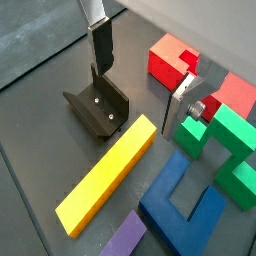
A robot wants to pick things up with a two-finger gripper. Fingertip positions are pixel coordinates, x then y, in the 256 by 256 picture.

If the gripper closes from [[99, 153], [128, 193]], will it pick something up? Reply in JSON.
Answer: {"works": true}

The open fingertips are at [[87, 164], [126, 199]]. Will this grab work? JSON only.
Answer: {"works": true}

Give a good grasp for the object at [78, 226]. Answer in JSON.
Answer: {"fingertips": [[94, 157], [131, 193]]}

